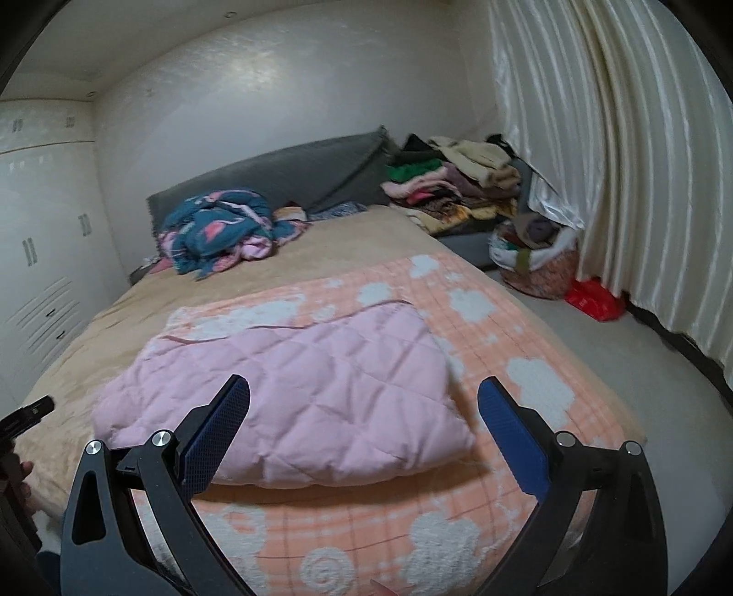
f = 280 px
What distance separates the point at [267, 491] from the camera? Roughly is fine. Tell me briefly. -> It's roughly 29 cm from the lens.
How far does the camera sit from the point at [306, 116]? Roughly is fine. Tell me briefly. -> I'd estimate 198 cm.
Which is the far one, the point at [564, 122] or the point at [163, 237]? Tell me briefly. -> The point at [163, 237] is farther.
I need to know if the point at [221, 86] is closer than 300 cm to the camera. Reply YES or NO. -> YES
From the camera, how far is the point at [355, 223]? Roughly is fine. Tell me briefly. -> Its depth is about 160 cm.
